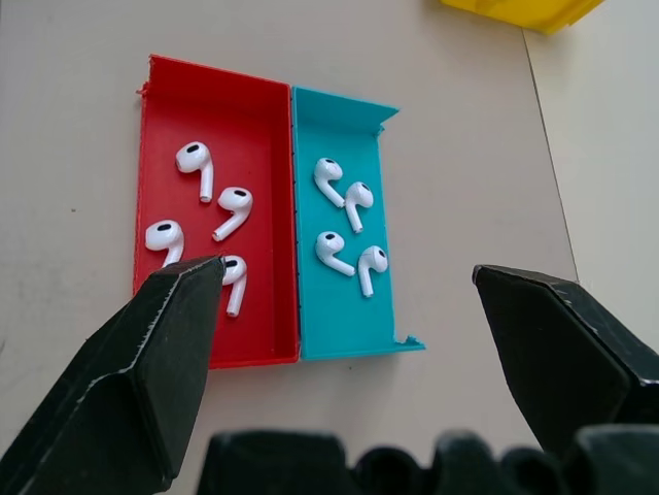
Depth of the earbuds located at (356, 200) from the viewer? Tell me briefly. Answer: Depth: 25.5 centimetres.
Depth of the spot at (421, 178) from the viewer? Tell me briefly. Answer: Depth: 29.9 centimetres.
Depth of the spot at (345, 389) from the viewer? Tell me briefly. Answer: Depth: 23.4 centimetres.
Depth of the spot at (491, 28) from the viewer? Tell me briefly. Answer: Depth: 37.7 centimetres.
